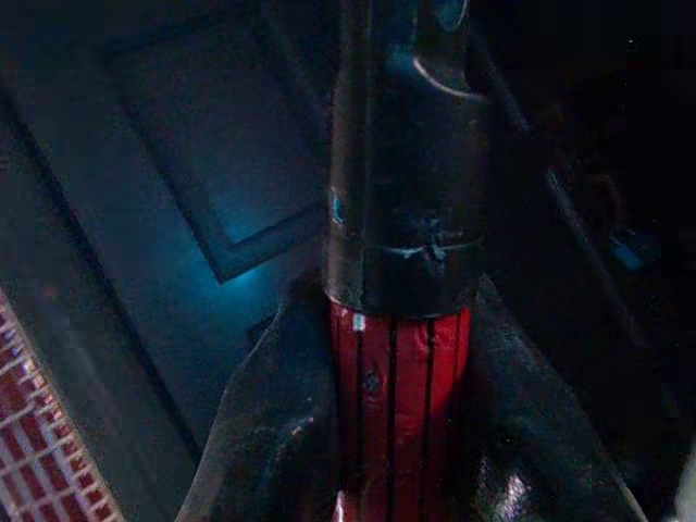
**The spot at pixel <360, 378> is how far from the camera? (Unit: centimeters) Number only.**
6.5

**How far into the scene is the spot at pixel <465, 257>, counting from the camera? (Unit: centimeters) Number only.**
6.1

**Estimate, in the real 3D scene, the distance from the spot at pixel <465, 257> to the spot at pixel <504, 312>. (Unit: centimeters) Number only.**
1.4

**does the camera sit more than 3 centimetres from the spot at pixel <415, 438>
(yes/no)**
yes

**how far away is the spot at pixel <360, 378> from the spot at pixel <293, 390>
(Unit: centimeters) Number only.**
1.1

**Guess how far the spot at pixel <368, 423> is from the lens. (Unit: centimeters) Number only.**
6.6

